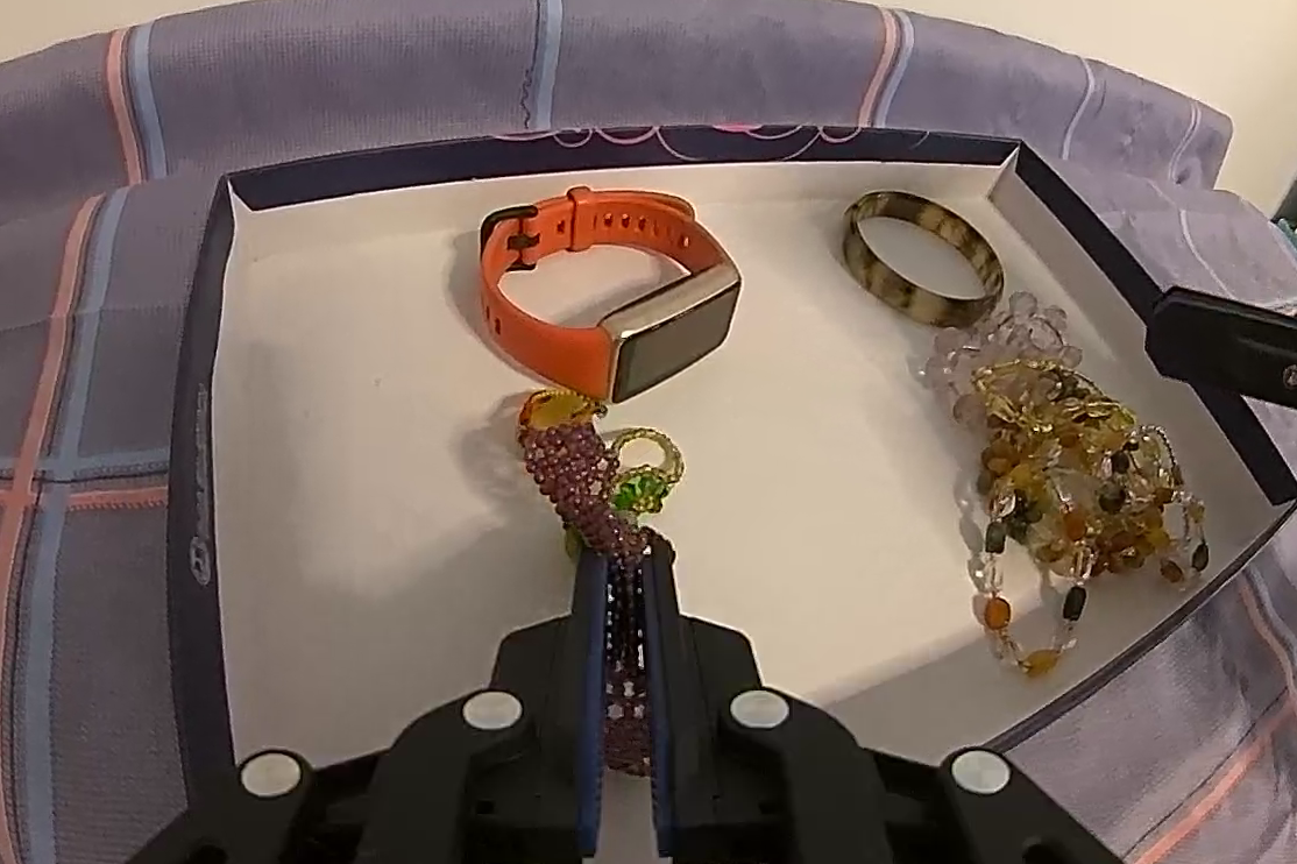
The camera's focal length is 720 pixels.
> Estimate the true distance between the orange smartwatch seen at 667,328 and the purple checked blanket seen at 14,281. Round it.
20cm
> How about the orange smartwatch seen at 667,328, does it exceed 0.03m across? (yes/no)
Yes
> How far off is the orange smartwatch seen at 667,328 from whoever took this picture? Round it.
16cm
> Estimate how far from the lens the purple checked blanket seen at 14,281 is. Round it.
17cm
